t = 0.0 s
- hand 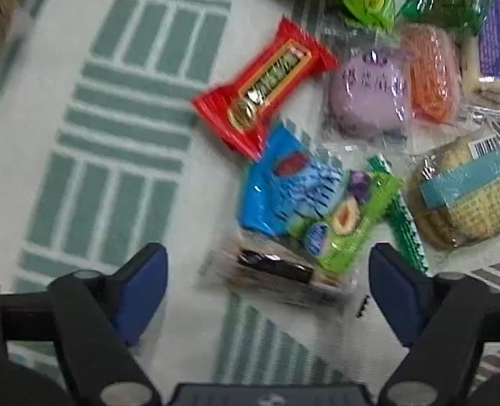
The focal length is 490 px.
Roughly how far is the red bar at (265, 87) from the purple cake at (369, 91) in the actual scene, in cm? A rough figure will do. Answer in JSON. {"result_cm": 5}
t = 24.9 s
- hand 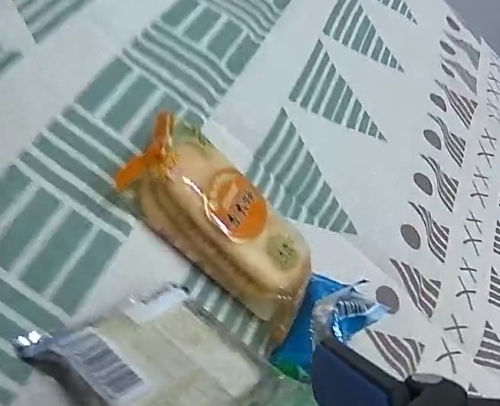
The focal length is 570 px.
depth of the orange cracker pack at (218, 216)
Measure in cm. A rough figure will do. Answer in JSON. {"result_cm": 22}
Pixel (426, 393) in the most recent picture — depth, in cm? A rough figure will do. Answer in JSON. {"result_cm": 9}
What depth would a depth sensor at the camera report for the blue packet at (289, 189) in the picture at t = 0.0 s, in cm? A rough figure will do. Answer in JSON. {"result_cm": 18}
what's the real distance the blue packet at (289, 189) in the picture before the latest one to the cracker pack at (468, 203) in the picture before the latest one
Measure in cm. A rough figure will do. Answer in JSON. {"result_cm": 8}
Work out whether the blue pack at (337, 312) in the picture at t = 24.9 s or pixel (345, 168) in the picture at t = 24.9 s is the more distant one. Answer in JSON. {"result": "pixel (345, 168) in the picture at t = 24.9 s"}
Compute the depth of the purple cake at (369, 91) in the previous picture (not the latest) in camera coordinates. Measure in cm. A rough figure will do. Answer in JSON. {"result_cm": 20}
